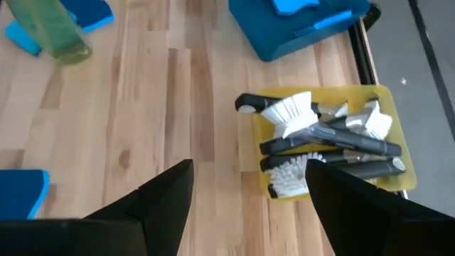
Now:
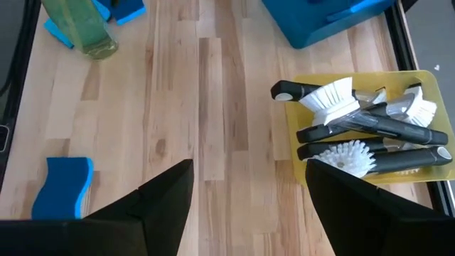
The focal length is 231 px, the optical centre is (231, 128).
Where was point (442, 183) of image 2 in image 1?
[398, 192]
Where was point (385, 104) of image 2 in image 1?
[345, 117]
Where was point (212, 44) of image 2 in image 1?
[181, 54]
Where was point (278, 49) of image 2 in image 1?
[247, 61]
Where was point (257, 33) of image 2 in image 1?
[227, 45]
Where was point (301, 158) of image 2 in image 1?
[263, 170]
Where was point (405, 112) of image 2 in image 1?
[364, 125]
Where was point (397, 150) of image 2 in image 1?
[356, 161]
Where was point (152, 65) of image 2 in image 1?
[118, 74]
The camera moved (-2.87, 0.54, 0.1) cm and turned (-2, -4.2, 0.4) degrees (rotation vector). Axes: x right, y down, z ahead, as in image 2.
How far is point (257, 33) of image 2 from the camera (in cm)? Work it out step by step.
Match in image 1: (227, 45)
Lens distortion: small
With the camera's turn undone = (227, 45) rotated by (2, 4.2, -0.4) degrees = (243, 36)
Shift in x = 243 − 257 = -14 px
Pixels from centre = 243 − 231 = 12 px
Depth = (focal length × move right − pixels from centre × move ahead) ÷ shift = (231 × (-2.87) − 12 × 0.1) ÷ (-14) = (-662.97 − 1.2) ÷ (-14) = -664.17 ÷ (-14) = 47.4 cm
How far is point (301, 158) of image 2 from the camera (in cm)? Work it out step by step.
Match in image 1: (263, 170)
Lens distortion: small
With the camera's turn undone = (263, 170) rotated by (2, 4.2, -0.4) degrees = (281, 162)
Shift in x = 281 − 301 = -20 px
Pixels from centre = 281 − 231 = 50 px
Depth = (focal length × move right − pixels from centre × move ahead) ÷ shift = (231 × (-2.87) − 50 × 0.1) ÷ (-20) = (-662.97 − 5) ÷ (-20) = -667.97 ÷ (-20) = 33.4 cm
